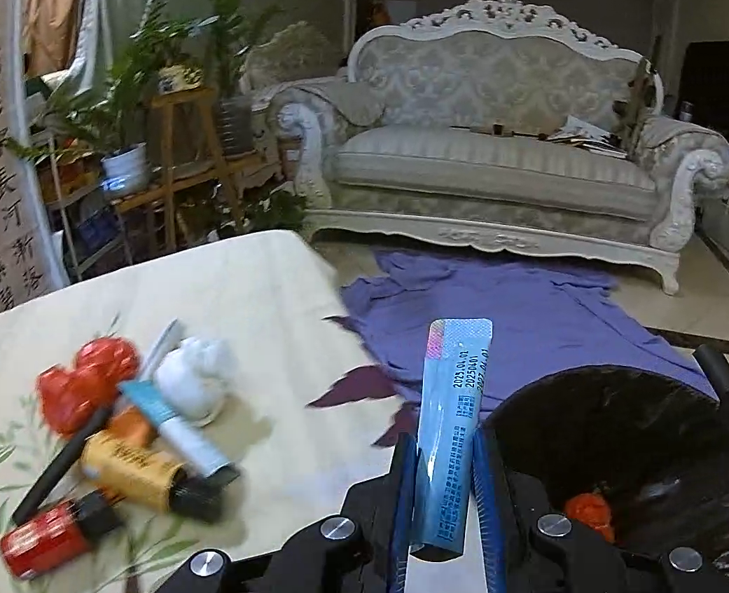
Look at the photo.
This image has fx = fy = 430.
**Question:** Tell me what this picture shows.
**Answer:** The picture shows a gripper with a light blue packet between its jaws, next to a table of small items and a black container, with an ornate sofa and potted plants in the background.

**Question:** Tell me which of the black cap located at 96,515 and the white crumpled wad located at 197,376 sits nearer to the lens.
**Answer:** black cap

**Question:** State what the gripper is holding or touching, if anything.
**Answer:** The gripper is holding a light blue tube-like packet with dark printed text and a pink patch near one corner.

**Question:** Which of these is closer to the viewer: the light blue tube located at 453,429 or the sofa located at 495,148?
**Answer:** light blue tube

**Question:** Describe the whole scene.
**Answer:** In a living room, a gripper works beside a table with a pale, leaf-patterned cloth, where red crumpled items, a white crumpled item and several tubes and bottles lie in a pile. To the right is a black container with a small red-orange item inside. Behind them are an ornate pale sofa, a purple cloth on the floor and potted plants on wooden stands.

